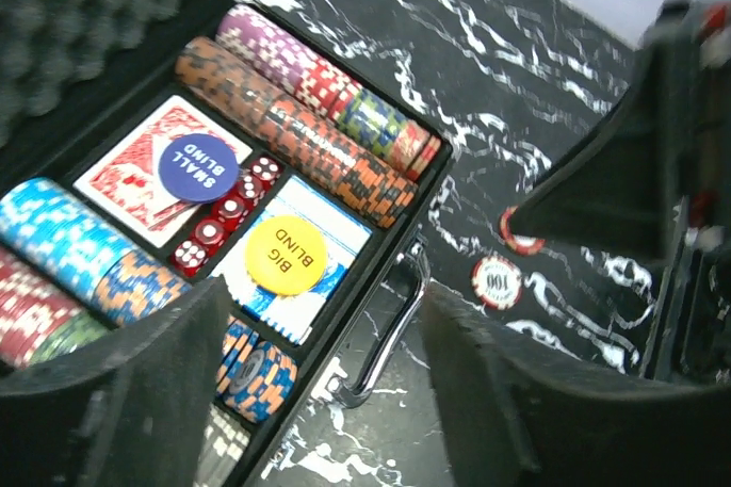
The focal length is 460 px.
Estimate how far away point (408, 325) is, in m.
0.316
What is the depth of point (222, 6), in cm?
32.8
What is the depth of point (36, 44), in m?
0.242
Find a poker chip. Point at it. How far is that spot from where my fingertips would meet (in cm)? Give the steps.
Where the fingertips would meet: at (321, 290), depth ≈ 14.9 cm
Poker chip: at (494, 274), depth ≈ 34.5 cm
Forward = object depth - fingertip depth = 34.5 - 14.9 = 19.6 cm
Right of the fingertips ≈ 12.7 cm
Down from the fingertips ≈ 1.1 cm
Total distance = √(forward² + right² + down²) = √(19.6² + 12.7² + 1.1²) = 23.4 cm
